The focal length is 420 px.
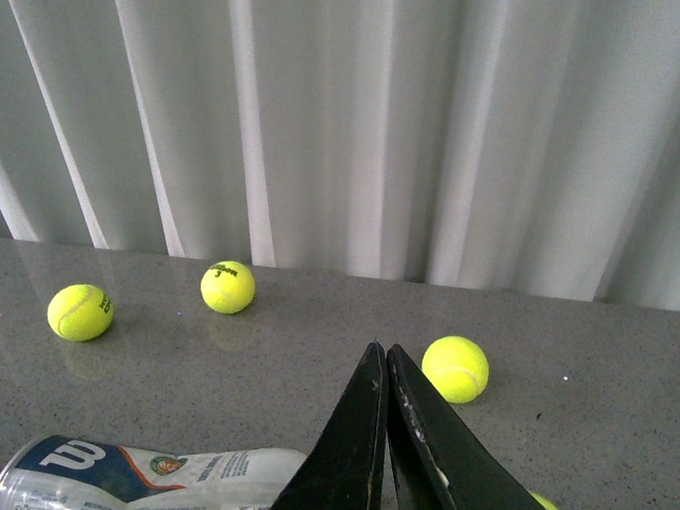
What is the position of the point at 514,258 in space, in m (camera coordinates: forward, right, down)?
(0.637, 0.263, -0.002)

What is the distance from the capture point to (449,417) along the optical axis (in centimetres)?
7.4

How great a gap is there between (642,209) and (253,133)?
0.54 meters

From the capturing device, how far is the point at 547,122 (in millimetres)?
523

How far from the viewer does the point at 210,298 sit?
53.5 cm

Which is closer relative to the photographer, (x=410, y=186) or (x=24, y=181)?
(x=410, y=186)

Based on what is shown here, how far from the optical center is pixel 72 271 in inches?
25.69

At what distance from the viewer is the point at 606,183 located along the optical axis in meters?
0.54

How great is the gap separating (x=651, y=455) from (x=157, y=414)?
0.48m

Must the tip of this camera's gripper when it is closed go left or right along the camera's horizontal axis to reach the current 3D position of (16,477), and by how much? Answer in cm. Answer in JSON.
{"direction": "left", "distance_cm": 22.2}

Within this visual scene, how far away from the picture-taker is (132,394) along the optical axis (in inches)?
17.60

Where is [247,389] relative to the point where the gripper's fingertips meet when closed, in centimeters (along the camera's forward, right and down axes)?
(35.7, -10.9, 11.8)

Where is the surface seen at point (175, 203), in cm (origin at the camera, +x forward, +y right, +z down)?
(62.4, -24.3, -8.4)

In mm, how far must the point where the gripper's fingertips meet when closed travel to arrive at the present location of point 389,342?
439

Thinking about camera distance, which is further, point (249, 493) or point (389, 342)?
point (389, 342)

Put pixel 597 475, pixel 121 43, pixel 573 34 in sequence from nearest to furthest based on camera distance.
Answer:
1. pixel 597 475
2. pixel 573 34
3. pixel 121 43

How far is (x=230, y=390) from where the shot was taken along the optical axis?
455 millimetres

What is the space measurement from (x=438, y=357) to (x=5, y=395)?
45.6cm

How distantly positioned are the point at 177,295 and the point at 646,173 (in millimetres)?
651

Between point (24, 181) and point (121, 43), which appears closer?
point (121, 43)

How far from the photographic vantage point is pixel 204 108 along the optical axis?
22.74 inches

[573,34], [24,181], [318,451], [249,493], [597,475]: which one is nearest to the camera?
[318,451]

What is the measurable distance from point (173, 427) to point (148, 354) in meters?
0.12

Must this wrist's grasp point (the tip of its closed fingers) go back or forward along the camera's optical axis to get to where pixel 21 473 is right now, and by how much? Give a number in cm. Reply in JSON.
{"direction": "forward", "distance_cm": 17.9}

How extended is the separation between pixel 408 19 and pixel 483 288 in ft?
1.27

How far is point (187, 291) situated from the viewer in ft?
2.02

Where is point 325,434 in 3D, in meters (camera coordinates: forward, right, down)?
(0.070, -0.002, 0.029)
